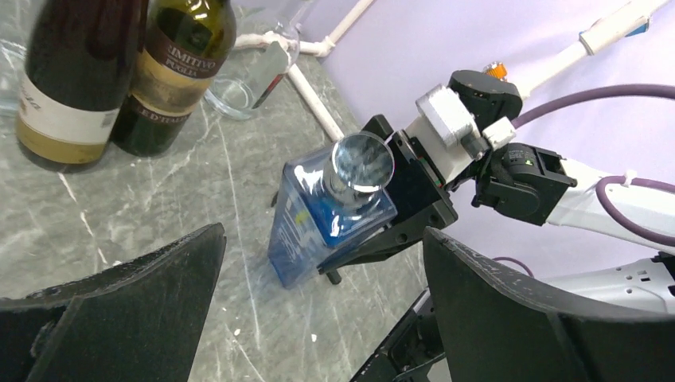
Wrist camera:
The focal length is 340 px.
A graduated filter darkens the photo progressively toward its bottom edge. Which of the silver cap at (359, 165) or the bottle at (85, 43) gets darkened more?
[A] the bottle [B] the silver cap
B
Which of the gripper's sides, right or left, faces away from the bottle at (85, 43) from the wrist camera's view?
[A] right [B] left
A
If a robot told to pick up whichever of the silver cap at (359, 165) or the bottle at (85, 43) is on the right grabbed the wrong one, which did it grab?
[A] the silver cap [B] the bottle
B
